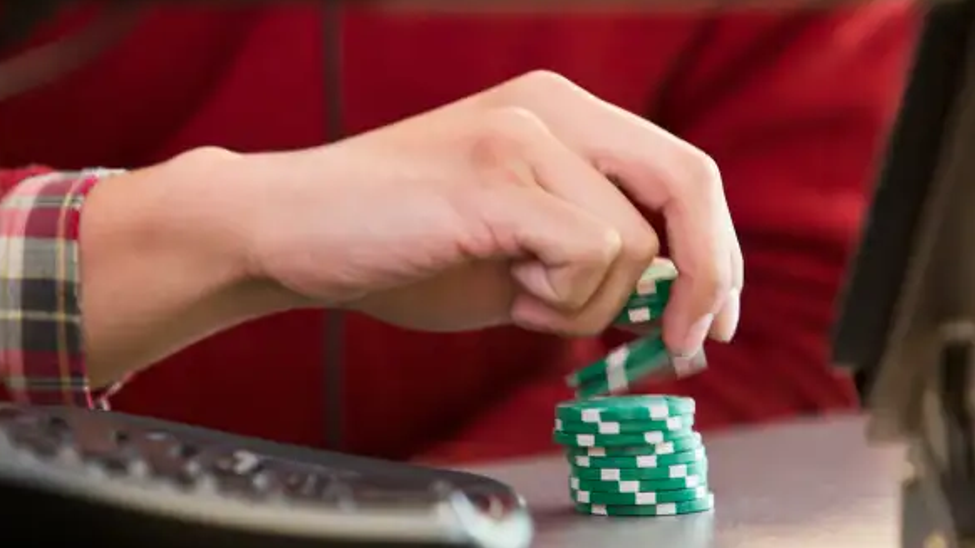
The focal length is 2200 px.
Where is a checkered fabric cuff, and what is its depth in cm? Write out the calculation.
Position in the image: (42, 289)
Edge pixels: (41, 176), (42, 403)
Size in pixels = sqrt((42 - 41)^2 + (403 - 176)^2) = 227 px
Physical size: about 7.1 cm
Distance from the camera = focal length * physical size / size in pixels = 2200 * 7.1 / 227 = 68.8 cm
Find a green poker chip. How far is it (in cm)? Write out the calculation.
Position in the image: (649, 508)
Edge pixels: (578, 511), (712, 506)
Size in pixels = sqrt((712 - 578)^2 + (511 - 506)^2) = 134 px
Physical size: about 3.9 cm
Distance from the camera = focal length * physical size / size in pixels = 2200 * 3.9 / 134 = 64.0 cm
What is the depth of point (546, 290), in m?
0.651
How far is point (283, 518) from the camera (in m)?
0.518
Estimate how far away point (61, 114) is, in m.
0.752
